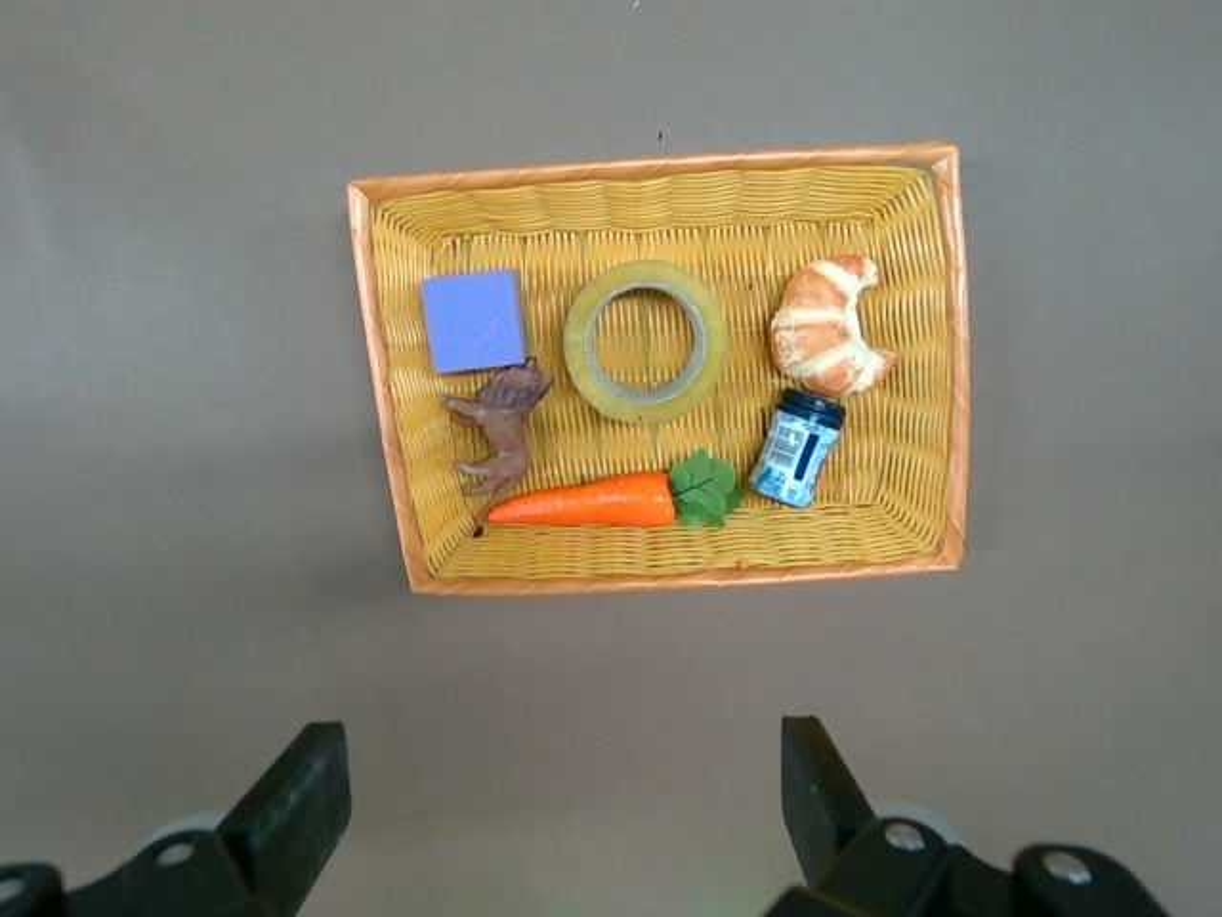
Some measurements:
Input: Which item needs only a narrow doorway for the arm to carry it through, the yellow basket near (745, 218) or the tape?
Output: The tape
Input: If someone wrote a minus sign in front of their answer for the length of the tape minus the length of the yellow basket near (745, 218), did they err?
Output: No
